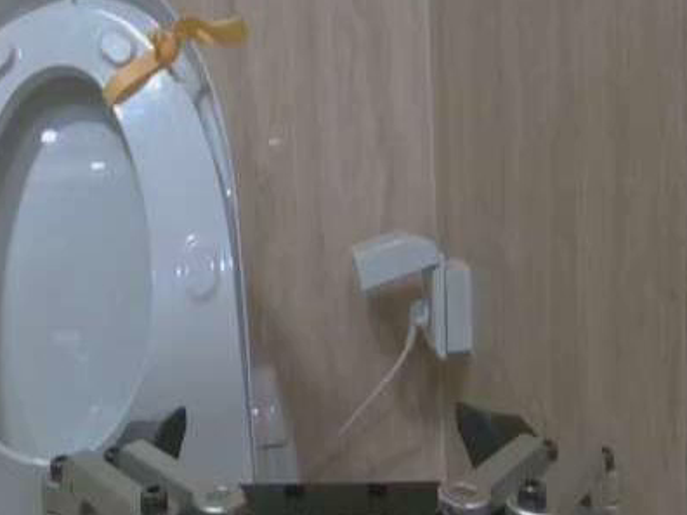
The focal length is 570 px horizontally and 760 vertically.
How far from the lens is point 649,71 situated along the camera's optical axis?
0.405 metres

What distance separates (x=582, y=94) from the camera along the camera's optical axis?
496 mm

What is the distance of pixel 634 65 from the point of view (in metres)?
0.422

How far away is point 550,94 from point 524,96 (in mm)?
58

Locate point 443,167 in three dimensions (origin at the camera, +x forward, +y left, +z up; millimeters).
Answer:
(852, -149, 103)

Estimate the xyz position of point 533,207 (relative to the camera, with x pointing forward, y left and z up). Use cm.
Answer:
(60.3, -20.0, 4.1)

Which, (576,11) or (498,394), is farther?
(498,394)

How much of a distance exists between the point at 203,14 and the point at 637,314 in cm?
66.1

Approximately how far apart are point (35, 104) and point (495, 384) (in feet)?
1.962

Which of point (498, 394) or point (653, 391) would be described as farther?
point (498, 394)

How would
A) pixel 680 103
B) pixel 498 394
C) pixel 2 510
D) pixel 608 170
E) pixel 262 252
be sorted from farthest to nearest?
pixel 262 252, pixel 498 394, pixel 2 510, pixel 608 170, pixel 680 103

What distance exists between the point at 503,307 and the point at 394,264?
0.139 meters

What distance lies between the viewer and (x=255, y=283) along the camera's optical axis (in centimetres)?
82.5

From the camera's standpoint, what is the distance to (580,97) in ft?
1.640

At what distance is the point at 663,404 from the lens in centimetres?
40.8

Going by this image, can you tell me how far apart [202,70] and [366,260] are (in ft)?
0.951

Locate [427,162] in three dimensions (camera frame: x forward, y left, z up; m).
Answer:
(0.852, -0.125, 0.109)

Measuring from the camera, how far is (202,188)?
53.8 centimetres

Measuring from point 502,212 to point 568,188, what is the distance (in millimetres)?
161

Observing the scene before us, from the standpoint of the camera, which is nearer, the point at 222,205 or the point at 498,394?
the point at 222,205

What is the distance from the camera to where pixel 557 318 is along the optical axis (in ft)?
1.833

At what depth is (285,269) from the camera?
832 millimetres

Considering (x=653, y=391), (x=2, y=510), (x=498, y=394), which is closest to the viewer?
(x=653, y=391)
